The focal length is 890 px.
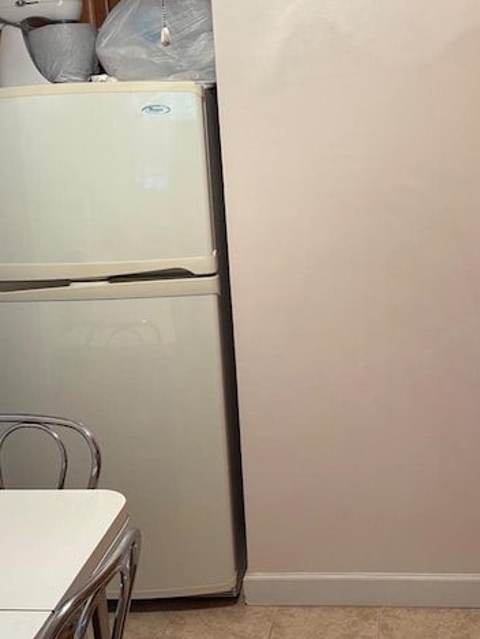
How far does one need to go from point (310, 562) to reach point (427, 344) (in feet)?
2.74

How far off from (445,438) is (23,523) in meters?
1.40

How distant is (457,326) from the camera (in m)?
2.67

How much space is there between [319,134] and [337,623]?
154cm

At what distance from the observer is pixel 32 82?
293 cm

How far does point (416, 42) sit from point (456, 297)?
0.76m

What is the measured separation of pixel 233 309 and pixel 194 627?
1.04 meters

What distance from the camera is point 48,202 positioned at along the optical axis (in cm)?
276

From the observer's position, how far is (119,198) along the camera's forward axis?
272cm

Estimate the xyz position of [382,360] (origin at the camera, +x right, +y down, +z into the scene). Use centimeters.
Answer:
(44, 13, 274)

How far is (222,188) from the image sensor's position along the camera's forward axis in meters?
2.86

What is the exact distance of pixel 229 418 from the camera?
2915 millimetres

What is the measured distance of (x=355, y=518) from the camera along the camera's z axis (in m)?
2.87

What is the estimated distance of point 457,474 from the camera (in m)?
2.78

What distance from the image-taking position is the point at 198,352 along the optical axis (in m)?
2.80

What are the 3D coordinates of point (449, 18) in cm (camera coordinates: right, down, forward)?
(60, -86, 249)

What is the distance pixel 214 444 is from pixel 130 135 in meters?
1.00

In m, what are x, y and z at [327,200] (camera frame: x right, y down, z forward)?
(0.27, -0.36, 2.67)
